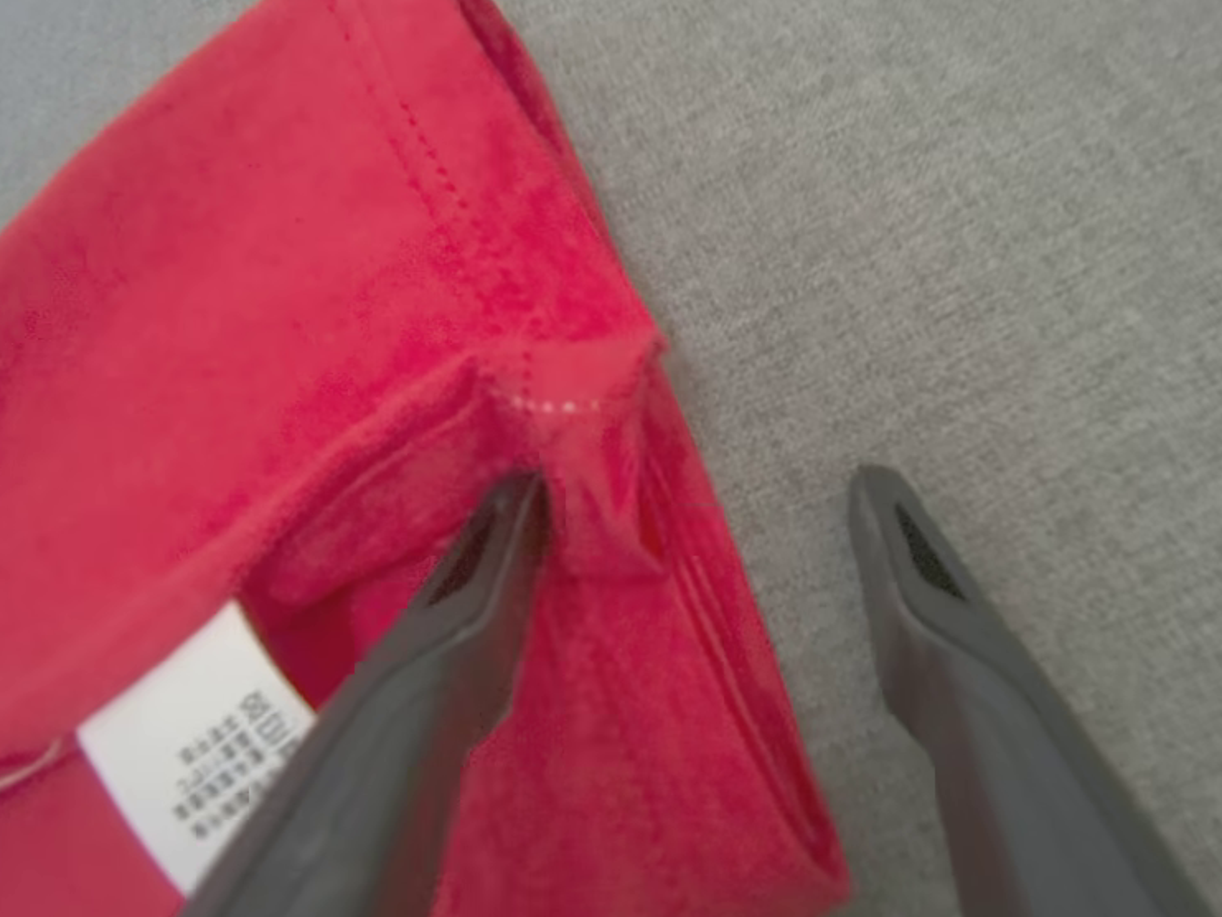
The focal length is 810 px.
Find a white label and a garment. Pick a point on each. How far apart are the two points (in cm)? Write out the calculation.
White label: at (192, 738), depth ≈ 9.7 cm
Garment: at (296, 322), depth ≈ 11.4 cm
Gap across the image ≈ 5.4 cm
Depth gap = 11.4 − 9.7 = 1.7 cm
Distance = √(gap across the image² + depth gap²) = √(5.4² + 1.7²) = 5.7 cm
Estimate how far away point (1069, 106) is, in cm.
10.9
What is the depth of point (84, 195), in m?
0.12
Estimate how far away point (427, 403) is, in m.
0.10
